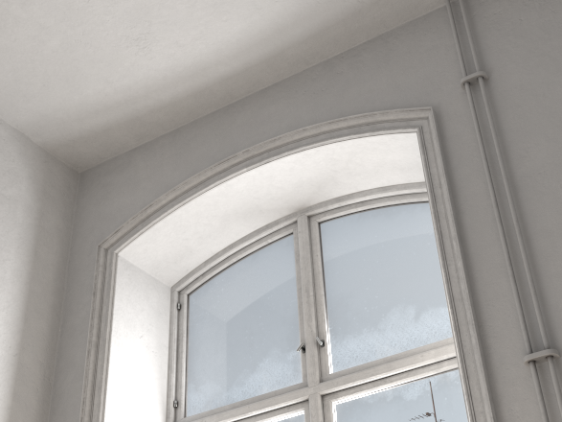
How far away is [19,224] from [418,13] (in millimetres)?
2374

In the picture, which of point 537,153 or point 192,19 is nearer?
point 537,153

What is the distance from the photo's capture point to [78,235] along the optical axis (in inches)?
193

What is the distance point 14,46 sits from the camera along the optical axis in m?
4.31

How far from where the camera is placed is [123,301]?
4541 millimetres

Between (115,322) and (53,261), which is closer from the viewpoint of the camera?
(115,322)

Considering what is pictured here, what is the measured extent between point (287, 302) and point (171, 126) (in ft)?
4.02

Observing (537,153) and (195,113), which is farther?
(195,113)

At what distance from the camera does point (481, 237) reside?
11.3 ft

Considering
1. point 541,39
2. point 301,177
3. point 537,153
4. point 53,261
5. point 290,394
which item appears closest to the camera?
point 537,153

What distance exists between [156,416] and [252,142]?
1.50 metres

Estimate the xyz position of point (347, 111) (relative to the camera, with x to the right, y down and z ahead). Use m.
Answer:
(0.33, -0.49, 4.20)

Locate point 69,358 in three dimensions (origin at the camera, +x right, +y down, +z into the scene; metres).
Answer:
(-1.09, 0.75, 4.46)

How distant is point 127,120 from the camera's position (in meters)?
4.81

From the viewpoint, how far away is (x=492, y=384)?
313 centimetres

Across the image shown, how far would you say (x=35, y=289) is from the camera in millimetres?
4550

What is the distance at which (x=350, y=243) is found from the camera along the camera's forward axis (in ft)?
14.6

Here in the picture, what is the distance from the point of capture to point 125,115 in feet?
15.7

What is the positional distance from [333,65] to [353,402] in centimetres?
170

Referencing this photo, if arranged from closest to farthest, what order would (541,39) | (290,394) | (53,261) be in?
(541,39), (290,394), (53,261)

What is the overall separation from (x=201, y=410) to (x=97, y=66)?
1.87 metres

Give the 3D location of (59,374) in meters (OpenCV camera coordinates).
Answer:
(-1.13, 0.83, 4.44)

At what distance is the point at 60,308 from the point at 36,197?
2.09ft
